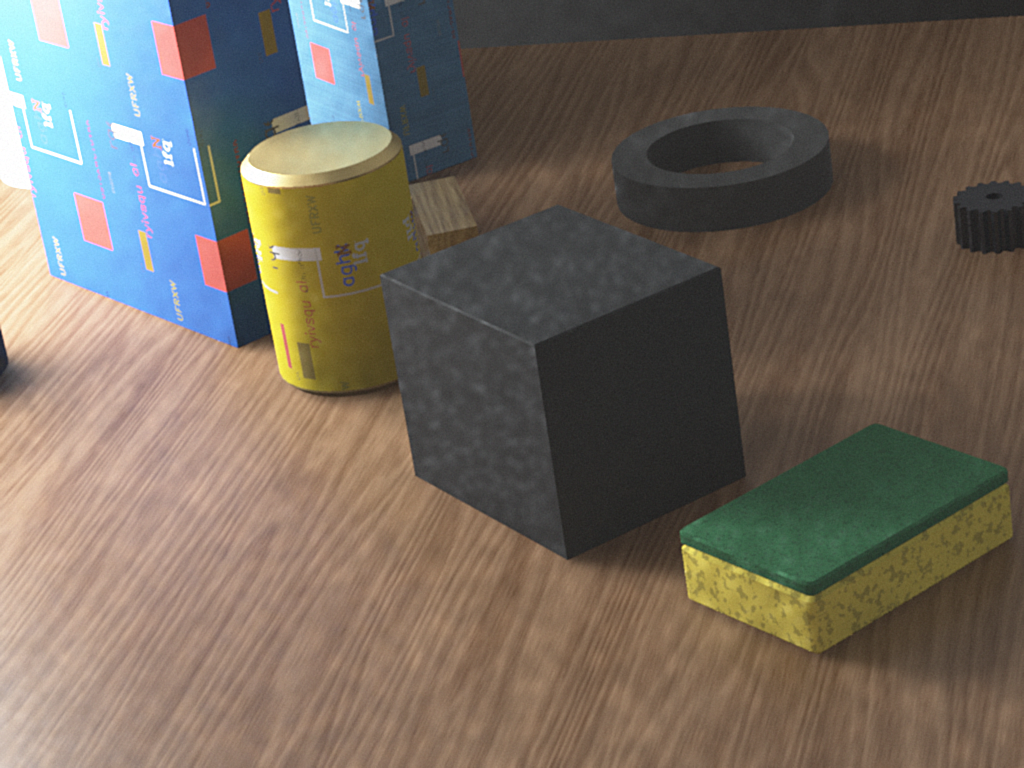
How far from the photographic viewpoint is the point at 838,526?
1067 mm

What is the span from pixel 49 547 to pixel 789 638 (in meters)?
0.34

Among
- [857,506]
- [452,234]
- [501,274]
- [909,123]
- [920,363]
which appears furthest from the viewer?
[909,123]

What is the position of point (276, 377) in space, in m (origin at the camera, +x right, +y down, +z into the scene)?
(-0.111, -0.003, 1.340)

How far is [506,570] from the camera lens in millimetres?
1138

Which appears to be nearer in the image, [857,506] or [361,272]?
[857,506]

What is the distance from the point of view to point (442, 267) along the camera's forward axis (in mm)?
1181

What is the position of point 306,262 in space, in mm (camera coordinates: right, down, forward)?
(-92, -54, 1278)

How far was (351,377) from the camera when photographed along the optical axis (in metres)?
1.30

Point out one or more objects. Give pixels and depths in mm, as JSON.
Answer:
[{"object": "sponge", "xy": [846, 536], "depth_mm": 1059}, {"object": "can", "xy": [331, 250], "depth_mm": 1274}]

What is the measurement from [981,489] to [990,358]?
179mm

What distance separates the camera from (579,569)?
1130 mm

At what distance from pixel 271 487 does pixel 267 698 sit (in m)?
0.18

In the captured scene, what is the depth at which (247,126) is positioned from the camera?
4.423ft

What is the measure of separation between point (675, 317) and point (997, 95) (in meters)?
0.47

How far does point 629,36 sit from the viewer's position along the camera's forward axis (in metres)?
2.06

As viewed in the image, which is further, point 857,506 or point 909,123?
point 909,123

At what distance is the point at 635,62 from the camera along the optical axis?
167.5cm
